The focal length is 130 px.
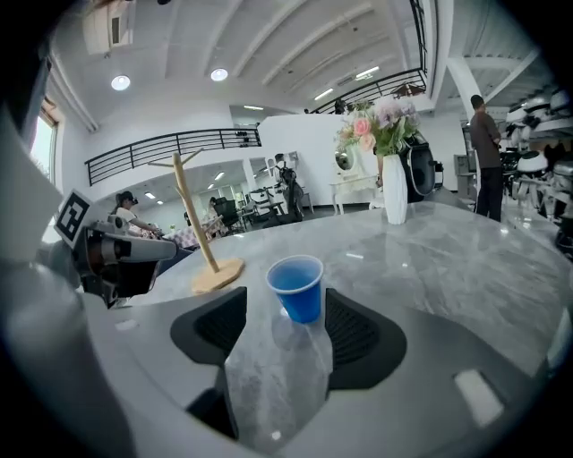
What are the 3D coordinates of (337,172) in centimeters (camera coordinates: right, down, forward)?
(105.9, -108.3, 263.3)

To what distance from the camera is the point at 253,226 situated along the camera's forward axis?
13.635ft

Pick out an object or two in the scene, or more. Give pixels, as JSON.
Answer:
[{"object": "cup", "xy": [298, 286]}]

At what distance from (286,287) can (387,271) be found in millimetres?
184

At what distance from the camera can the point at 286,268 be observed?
0.189 metres

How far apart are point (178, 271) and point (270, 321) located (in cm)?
45.9

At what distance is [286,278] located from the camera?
18.3 centimetres

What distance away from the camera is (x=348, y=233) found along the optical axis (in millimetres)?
405

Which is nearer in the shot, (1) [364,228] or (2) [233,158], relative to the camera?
(1) [364,228]

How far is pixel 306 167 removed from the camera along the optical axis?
3.933m

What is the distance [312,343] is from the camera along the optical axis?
5.22 inches

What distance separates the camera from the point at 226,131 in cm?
419.8

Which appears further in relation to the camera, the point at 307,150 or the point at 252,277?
the point at 307,150

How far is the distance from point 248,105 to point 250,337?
697.5 centimetres

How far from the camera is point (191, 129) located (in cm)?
341.1

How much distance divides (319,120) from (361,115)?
3.844 m

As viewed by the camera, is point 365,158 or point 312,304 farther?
point 365,158

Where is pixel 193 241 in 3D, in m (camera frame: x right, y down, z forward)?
(-1.354, 0.263, 1.724)
